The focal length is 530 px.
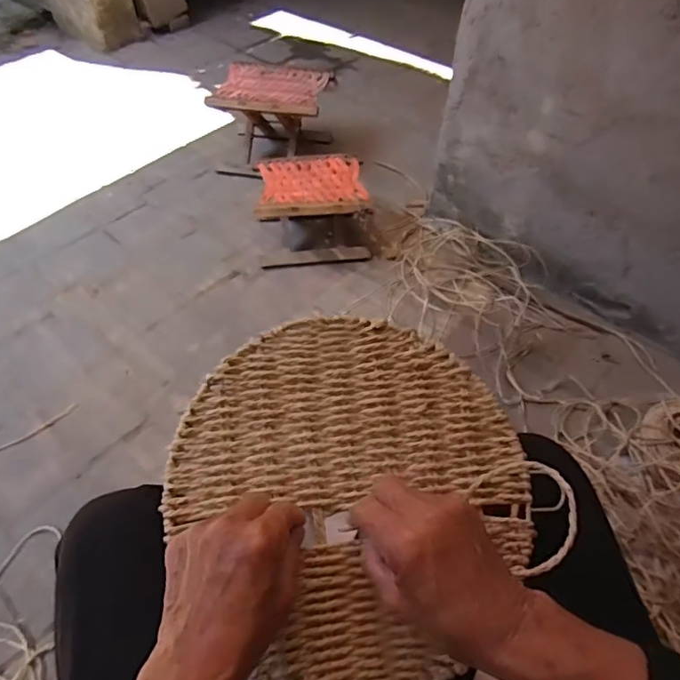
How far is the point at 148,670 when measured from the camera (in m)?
0.293

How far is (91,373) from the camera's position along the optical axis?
1129mm

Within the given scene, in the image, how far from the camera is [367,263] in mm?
1407

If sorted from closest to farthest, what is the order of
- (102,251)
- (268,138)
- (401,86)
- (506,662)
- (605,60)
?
(506,662) → (605,60) → (102,251) → (268,138) → (401,86)

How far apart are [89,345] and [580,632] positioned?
114.4cm

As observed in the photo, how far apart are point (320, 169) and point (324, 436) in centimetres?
106.0

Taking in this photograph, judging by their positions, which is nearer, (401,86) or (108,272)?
(108,272)

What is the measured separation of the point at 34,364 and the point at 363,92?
1.536 meters

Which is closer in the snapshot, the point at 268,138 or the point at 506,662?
the point at 506,662

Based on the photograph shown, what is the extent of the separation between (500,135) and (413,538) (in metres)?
1.099

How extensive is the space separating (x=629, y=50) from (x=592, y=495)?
0.846 m

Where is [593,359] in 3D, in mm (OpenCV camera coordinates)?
(574, 44, 1255)

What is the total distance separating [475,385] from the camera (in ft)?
1.489

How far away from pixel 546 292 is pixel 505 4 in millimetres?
641

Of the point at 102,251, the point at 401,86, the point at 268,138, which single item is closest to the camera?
the point at 102,251

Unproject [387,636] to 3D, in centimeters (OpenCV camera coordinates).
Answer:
(3.3, 21.5, 39.3)

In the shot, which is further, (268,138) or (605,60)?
(268,138)

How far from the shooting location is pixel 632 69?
0.981 m

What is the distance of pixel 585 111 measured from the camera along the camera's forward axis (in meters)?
1.066

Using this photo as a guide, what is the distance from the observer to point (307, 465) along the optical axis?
0.422m

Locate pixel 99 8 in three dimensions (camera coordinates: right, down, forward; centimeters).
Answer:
(-99.9, -137.5, 211.6)

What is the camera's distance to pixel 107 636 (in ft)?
1.163

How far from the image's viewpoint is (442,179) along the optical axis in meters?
1.412
